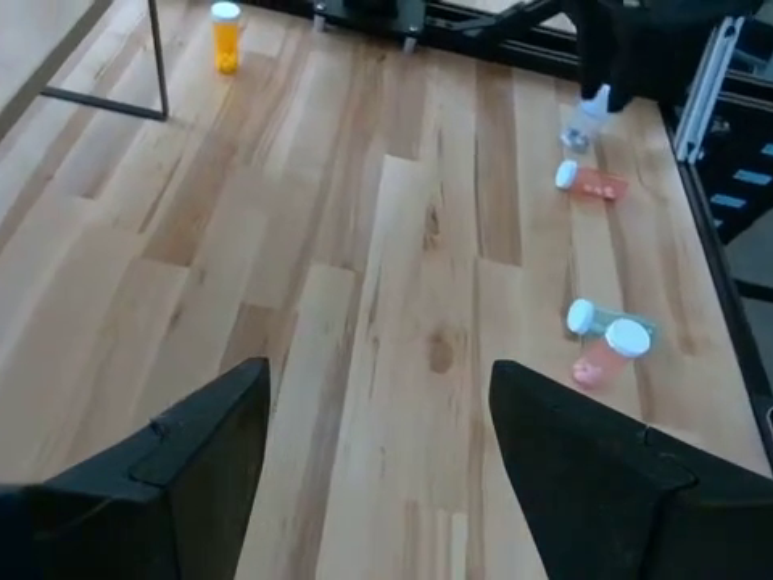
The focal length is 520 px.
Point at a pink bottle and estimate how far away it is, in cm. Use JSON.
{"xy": [609, 353], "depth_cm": 35.4}
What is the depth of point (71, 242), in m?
0.392
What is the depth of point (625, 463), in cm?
6.6
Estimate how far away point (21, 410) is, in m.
0.321
